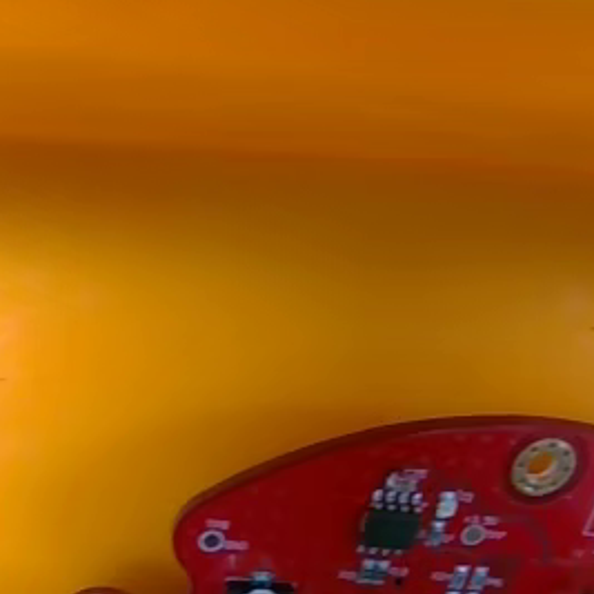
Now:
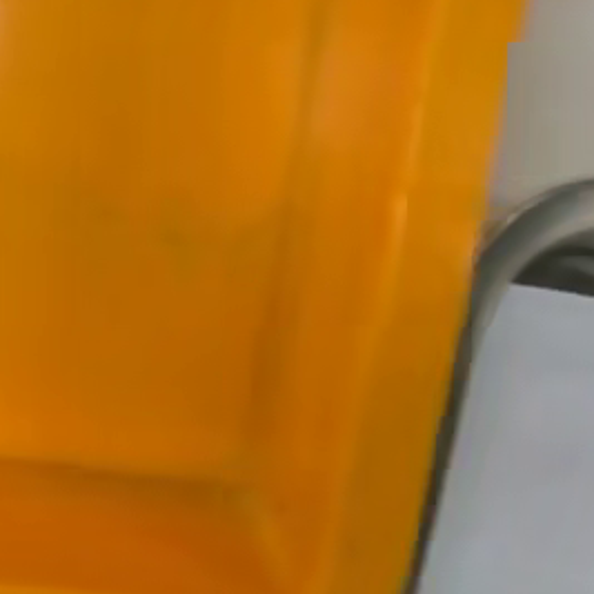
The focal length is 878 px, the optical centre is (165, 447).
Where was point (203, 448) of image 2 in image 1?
out of view
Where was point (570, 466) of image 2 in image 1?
out of view
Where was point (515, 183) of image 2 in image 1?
out of view
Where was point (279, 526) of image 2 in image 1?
out of view
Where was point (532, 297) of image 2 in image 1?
out of view
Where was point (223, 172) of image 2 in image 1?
out of view
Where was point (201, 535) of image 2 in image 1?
out of view
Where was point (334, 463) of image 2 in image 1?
out of view
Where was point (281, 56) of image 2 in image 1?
out of view
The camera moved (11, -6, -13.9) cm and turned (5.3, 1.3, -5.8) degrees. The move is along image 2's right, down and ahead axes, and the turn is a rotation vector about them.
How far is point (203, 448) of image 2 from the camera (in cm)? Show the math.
In image 1: out of view, so can't triangulate
Estimated depth ≈ 22.4 cm
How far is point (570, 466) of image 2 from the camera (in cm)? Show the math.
In image 1: out of view, so can't triangulate
Estimated depth ≈ 23.2 cm
